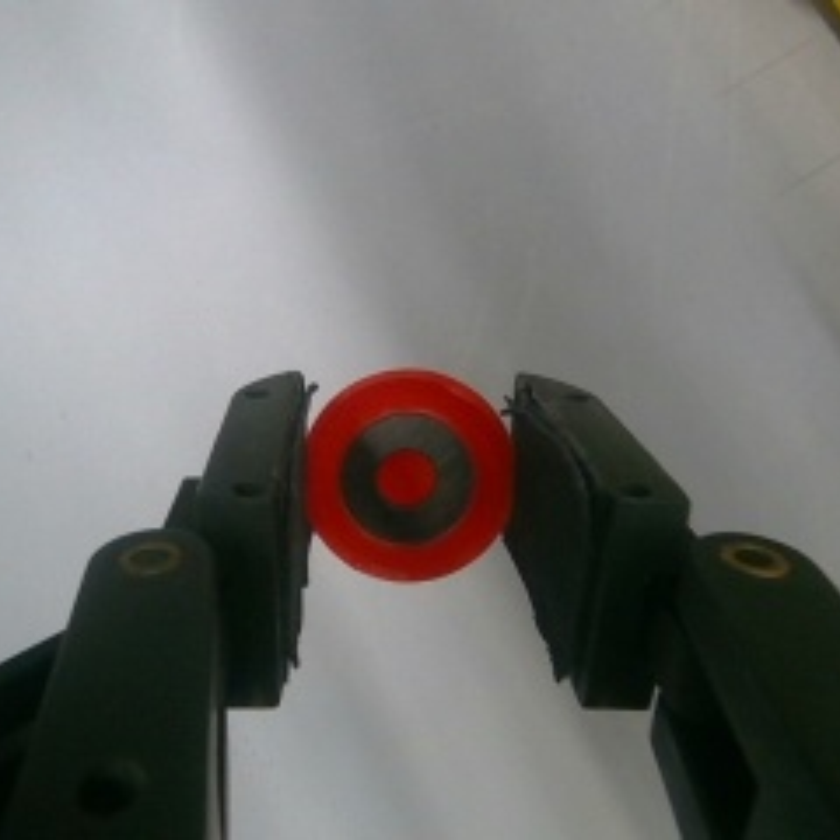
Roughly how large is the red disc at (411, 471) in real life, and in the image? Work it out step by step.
Actual size ≈ 2.5 cm
Opposite edges: (411, 372), (411, 579)
Size in the image = 579 − 372 = 207 px
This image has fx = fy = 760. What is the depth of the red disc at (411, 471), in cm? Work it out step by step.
Depth = focal length × actual size ÷ size in the image = 760 × 2.5 ÷ 207 = 9.2 cm
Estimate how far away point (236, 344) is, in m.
0.20
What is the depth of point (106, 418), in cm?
19.7
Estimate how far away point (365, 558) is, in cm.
9.1
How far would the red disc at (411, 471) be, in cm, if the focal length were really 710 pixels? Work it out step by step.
Depth = focal length × actual size ÷ size in the image = 710 × 2.5 ÷ 207 = 8.6 cm
